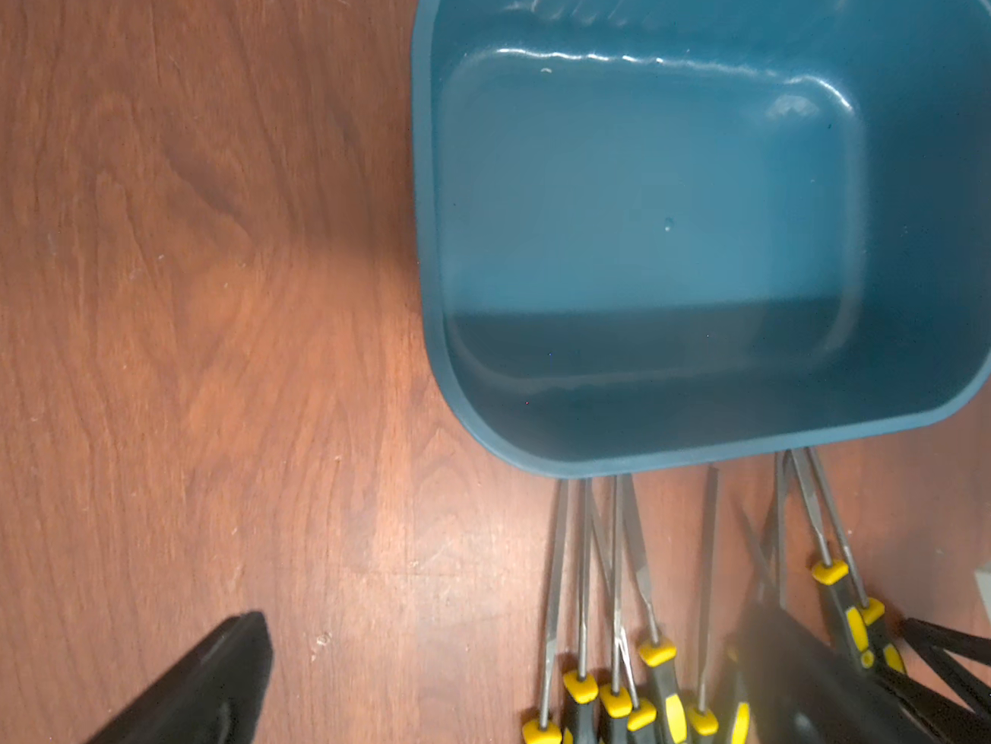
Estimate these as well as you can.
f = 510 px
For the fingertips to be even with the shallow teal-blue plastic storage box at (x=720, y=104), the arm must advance 0.198 m.
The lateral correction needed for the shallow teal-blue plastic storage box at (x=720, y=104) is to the right.
